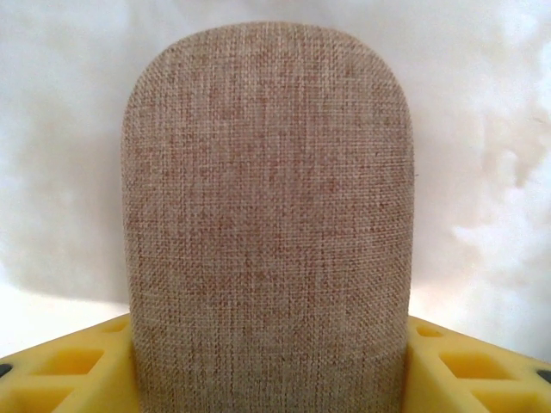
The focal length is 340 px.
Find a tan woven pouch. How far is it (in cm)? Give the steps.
Position in the image: (268, 198)
Endpoints: (123, 217), (412, 217)
Size in pixels = 412 - 123 = 289 px
Physical size ≈ 5.9 cm
Distance from the camera = focal length · physical size / size in pixels = 340 · 5.9 / 289 = 6.9 cm
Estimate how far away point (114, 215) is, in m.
0.097
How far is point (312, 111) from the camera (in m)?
0.064
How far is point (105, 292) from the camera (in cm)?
10.2
